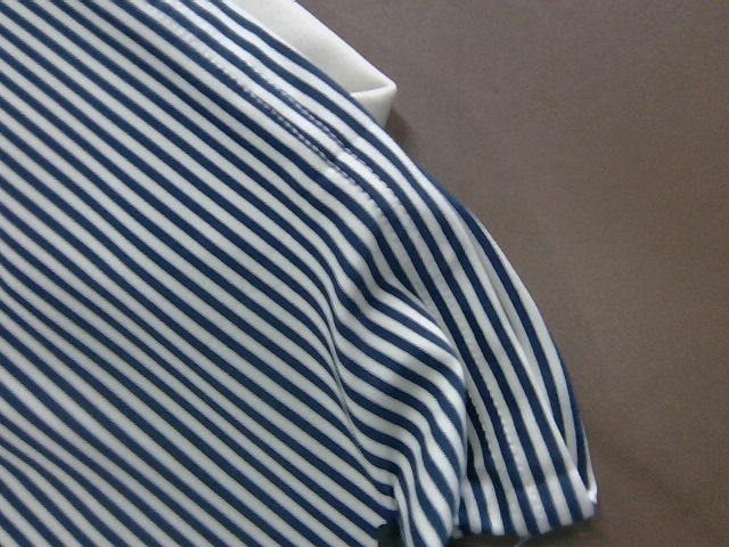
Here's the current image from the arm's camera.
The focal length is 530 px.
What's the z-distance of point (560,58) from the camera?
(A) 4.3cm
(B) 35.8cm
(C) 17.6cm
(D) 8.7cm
C
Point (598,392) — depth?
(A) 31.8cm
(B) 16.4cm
B
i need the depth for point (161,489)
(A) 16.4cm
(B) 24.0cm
A
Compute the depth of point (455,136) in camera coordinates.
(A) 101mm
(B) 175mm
B
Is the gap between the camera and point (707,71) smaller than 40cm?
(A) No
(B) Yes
B
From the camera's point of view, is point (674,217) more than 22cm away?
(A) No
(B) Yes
A
